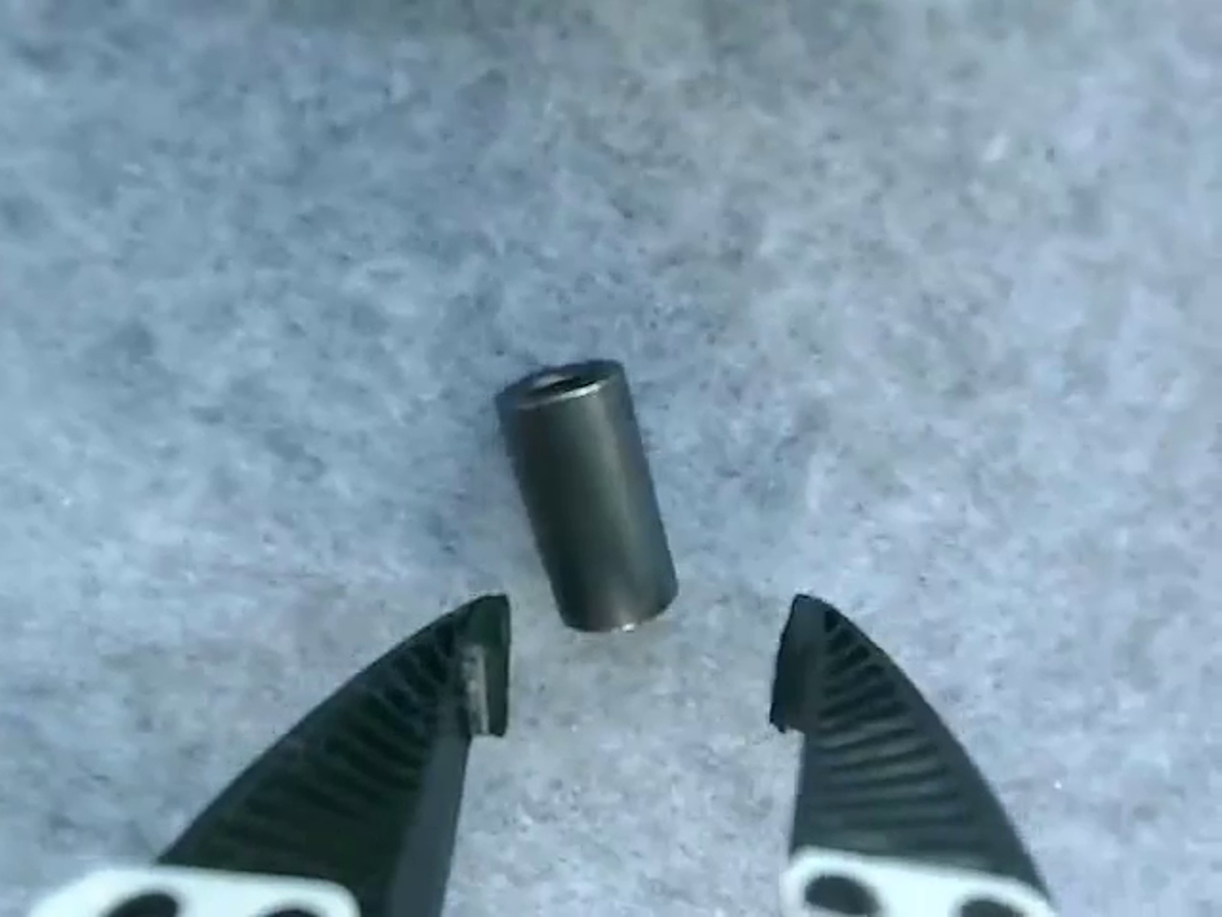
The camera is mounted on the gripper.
[request] Would the dark sleeve at (587, 495) go between two walls 3 centimeters apart? Write 1 for yes and 0 for no.
[reply] 1
[request] depth of the dark sleeve at (587, 495)
[reply] 11.7 centimeters.
[request] How long is the dark sleeve at (587, 495) at its longest point?
[reply] 3.8 centimeters.
